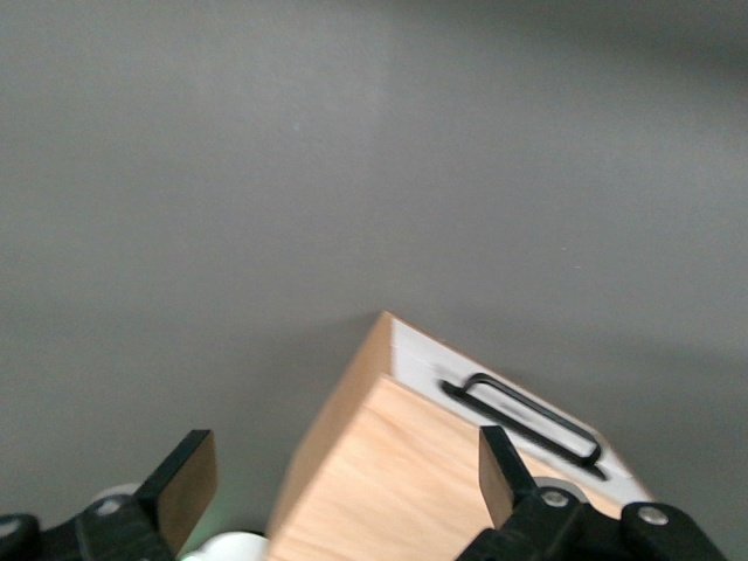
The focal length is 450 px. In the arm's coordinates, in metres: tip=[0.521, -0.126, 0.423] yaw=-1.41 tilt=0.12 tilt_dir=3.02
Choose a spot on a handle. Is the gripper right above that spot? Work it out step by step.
Handle: at (537, 407)
Going straight down, the gripper lands at: (380, 265)
Gap right in the picture ≈ 0.158 m
Gap up in the picture ≈ -0.118 m
Picture right, in the arm's axes = (cos(yaw), sin(yaw)) = (cos(-1.41), sin(-1.41)) = (0.160, -0.987)
Picture up, in the arm's axes = (-sin(yaw), cos(yaw)) = (0.987, 0.160)
Move = gap right * picture right + gap up * picture up = 0.158 * (0.160, -0.987) + (-0.118) * (0.987, 0.160) = (-0.091, -0.175) m
Goal = tip + move = (0.521, -0.126) + (-0.091, -0.175) = (0.430, -0.301) m
Length of the move = sqrt((-0.091)^2 + (-0.175)^2) = 0.197 m
Lined up (within 0.02 m)? 0.197 >= 0.02, so no
